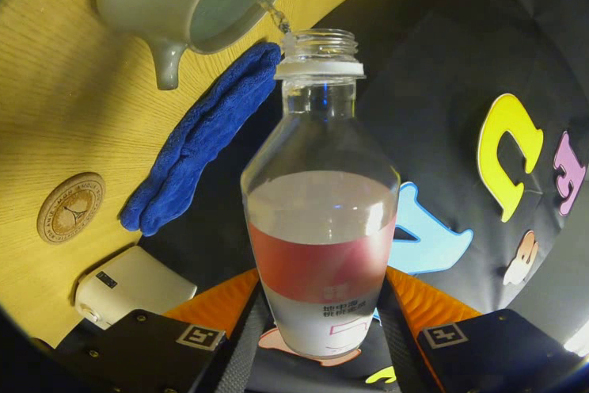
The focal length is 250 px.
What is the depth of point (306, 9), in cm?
34.5
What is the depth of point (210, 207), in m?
0.44
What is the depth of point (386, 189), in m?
0.08
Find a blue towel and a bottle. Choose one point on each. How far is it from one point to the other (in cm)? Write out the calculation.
Blue towel: pixel (214, 118), depth ≈ 30.9 cm
Bottle: pixel (321, 177), depth ≈ 7.4 cm
Gap across the image ≈ 15.6 cm
Depth gap = 30.9 − 7.4 = 23.5 cm
Total distance = √(gap across the image² + depth gap²) = √(15.6² + 23.5²) = 28.2 cm
